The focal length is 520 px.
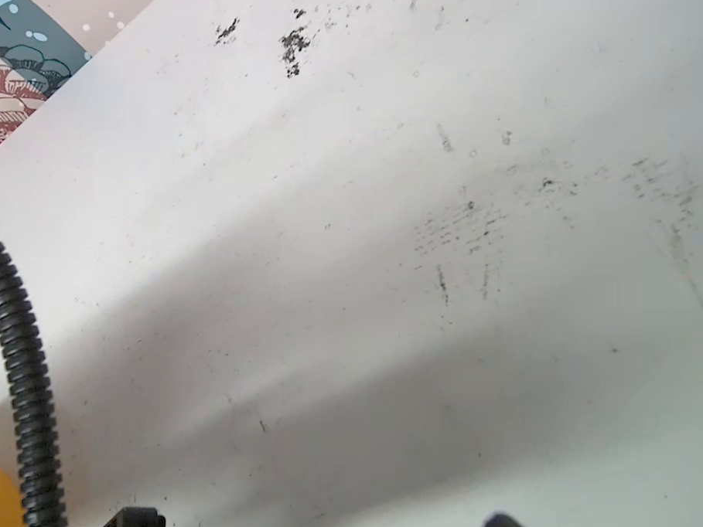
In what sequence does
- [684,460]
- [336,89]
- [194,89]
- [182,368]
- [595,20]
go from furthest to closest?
[194,89] → [336,89] → [182,368] → [595,20] → [684,460]

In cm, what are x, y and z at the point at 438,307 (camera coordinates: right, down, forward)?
(4.1, 2.1, 29.4)

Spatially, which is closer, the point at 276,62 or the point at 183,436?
the point at 183,436

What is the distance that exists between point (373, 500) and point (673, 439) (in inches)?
4.86

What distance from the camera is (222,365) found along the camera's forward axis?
33.5 cm

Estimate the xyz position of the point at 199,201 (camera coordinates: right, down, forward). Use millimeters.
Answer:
(-122, -46, 399)

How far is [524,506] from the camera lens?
249 millimetres

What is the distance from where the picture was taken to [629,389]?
25.2cm

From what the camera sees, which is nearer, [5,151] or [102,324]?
[102,324]

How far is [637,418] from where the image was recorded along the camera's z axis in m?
0.25

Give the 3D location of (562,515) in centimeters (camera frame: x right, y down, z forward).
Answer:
(8.1, 9.5, 24.4)

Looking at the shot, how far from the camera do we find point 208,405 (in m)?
0.33

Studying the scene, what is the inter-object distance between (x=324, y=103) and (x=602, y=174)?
177 mm

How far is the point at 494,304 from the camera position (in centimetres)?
28.4

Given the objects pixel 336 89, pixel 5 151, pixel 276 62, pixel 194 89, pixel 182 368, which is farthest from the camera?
pixel 5 151

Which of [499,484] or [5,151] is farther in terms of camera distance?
[5,151]

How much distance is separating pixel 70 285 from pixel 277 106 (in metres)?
0.24

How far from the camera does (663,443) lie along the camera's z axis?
0.24 metres

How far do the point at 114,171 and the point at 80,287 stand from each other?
113 millimetres

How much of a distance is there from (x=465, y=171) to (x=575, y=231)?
0.208 ft

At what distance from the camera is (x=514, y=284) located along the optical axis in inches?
11.17

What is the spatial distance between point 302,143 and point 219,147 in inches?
3.22

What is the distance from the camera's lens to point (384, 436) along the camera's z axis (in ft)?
0.92
